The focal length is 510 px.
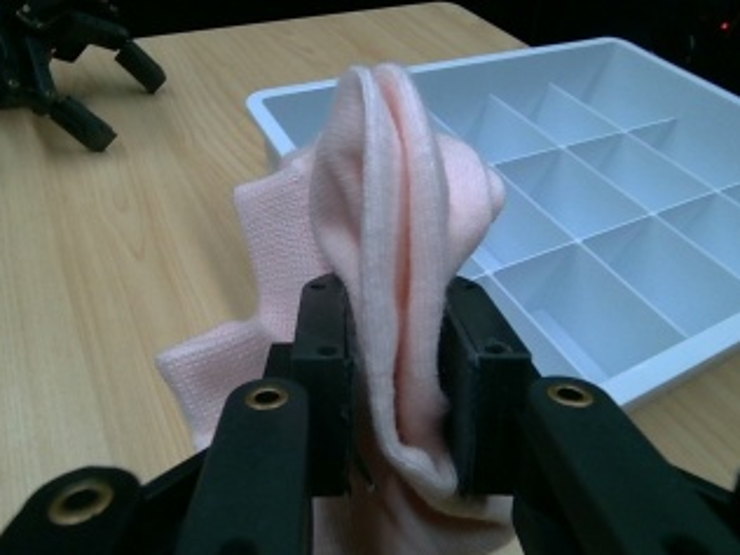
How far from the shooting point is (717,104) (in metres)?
0.355

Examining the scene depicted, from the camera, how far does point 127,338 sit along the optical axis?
258 millimetres

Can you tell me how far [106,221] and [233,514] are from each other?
12.38 inches

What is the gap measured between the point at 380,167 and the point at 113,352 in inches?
8.55

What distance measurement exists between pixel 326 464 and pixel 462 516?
28 millimetres

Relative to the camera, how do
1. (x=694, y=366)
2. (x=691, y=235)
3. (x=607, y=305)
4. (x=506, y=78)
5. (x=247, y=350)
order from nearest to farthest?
(x=247, y=350) < (x=694, y=366) < (x=607, y=305) < (x=691, y=235) < (x=506, y=78)

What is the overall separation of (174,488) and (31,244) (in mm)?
296

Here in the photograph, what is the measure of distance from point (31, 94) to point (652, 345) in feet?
1.295

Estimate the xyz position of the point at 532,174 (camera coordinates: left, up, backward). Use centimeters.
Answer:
(-10.5, 6.7, -33.4)

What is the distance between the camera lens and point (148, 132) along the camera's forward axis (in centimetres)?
39.1

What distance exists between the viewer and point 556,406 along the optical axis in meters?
0.066

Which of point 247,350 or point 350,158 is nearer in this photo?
point 350,158

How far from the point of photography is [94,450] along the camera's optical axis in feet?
0.710

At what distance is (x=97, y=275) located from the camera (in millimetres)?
285

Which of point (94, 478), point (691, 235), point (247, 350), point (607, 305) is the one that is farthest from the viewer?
point (691, 235)

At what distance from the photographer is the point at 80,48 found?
38.7 cm

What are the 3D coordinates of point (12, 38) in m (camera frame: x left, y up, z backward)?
(0.236, 0.158, -0.324)

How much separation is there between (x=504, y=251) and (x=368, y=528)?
24.6 centimetres

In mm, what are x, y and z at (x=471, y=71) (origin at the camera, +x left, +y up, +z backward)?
(-69, 141, -351)

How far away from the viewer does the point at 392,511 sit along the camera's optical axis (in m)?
0.091

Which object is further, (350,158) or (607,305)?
(607,305)

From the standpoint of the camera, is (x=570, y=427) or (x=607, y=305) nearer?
(x=570, y=427)

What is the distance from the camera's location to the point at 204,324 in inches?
10.64
